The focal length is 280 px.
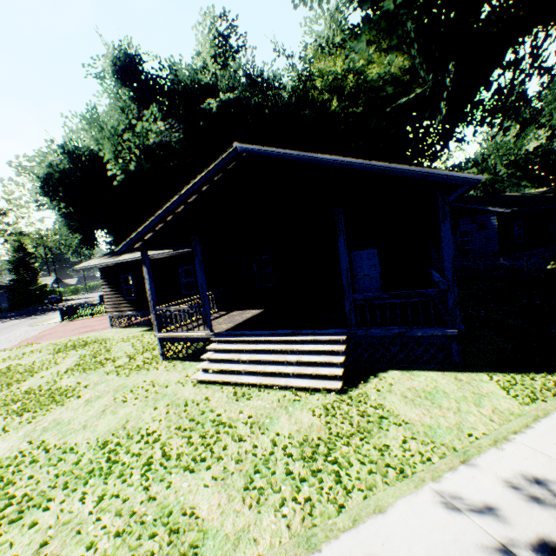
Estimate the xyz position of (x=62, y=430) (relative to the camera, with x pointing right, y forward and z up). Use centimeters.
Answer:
(-517, 665, -365)

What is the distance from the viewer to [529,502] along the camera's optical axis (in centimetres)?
333

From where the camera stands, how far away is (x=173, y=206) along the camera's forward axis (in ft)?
29.9

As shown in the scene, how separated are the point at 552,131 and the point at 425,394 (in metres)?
67.7

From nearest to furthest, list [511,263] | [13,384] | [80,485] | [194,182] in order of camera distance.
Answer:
[80,485] → [194,182] → [13,384] → [511,263]

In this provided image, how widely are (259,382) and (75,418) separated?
4818 mm

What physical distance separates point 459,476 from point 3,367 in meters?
18.1

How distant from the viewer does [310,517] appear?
143 inches

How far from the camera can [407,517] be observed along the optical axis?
132 inches

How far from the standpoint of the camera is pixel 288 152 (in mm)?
7277

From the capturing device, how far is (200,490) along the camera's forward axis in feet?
14.1

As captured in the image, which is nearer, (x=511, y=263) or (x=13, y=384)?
(x=13, y=384)

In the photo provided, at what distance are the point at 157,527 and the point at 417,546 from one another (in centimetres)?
327

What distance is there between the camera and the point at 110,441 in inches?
233

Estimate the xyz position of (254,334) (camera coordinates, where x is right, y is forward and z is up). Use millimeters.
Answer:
(-742, 8961, -1834)

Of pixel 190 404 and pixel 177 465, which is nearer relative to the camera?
pixel 177 465

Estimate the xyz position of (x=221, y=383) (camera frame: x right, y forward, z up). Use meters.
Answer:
(-1.62, 8.05, -3.06)

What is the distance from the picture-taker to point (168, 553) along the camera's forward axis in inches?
133

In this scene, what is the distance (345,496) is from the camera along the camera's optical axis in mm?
3824

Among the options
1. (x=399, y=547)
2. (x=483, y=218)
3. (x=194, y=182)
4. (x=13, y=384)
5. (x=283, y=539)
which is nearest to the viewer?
(x=399, y=547)

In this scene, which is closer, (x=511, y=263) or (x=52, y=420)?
(x=52, y=420)

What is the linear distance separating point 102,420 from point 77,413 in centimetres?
112

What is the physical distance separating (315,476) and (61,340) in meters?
19.8
